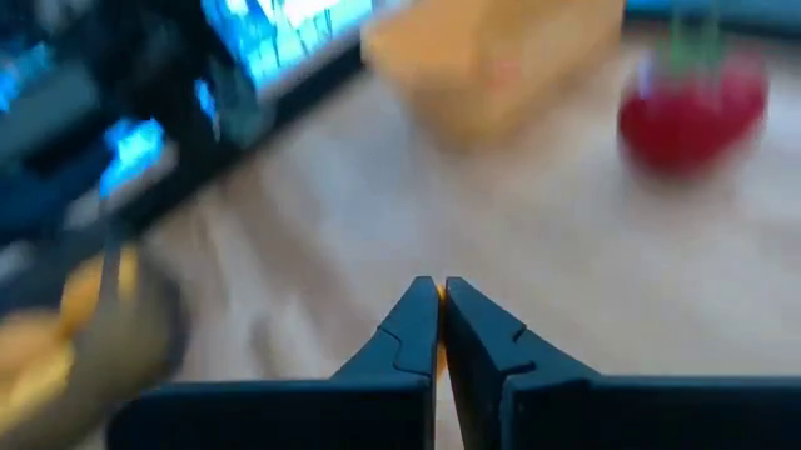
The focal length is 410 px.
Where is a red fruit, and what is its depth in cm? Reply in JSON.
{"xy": [693, 111], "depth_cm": 20.2}
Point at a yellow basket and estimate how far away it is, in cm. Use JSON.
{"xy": [473, 56], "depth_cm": 40.8}
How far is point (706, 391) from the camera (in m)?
0.04
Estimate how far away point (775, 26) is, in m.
0.27
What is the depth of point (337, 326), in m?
0.27
